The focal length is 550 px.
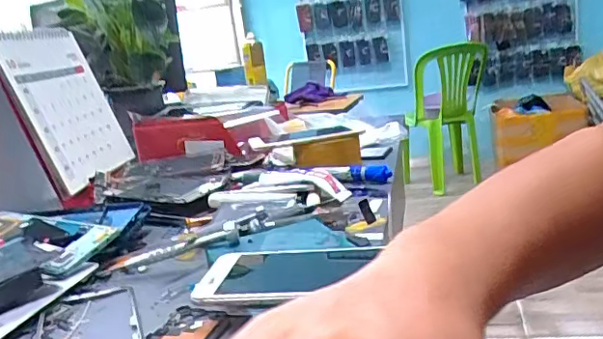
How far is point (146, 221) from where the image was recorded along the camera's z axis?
0.615m

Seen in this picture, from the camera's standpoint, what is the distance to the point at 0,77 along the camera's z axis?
2.144ft

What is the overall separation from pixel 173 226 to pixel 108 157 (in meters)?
0.250

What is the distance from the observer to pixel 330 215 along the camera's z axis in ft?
1.745

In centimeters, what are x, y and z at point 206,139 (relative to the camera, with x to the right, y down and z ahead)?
(-14.1, -4.4, 83.3)

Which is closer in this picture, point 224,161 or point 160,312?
point 160,312

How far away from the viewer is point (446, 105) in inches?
109.13

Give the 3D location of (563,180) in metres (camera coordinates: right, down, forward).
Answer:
(0.166, 0.007, 0.340)

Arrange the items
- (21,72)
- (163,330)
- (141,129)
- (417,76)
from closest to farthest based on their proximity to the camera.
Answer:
1. (163,330)
2. (21,72)
3. (141,129)
4. (417,76)

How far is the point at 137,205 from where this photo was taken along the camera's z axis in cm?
61.2

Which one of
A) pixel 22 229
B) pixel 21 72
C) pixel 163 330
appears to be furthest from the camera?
pixel 21 72

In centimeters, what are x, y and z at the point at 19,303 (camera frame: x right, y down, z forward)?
(-21.4, 10.2, 42.2)

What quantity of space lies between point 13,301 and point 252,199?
0.839 feet

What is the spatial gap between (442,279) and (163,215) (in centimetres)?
43.7

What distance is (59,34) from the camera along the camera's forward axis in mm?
792

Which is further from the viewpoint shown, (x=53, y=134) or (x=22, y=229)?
(x=53, y=134)

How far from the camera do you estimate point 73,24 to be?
98.2 cm

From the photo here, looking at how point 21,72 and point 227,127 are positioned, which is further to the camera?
point 227,127

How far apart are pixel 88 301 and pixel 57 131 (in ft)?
1.100

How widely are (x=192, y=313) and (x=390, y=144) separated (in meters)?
0.581

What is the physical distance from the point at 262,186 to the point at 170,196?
10.7cm

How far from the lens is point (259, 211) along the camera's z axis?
540 millimetres

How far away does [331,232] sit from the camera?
0.489 meters
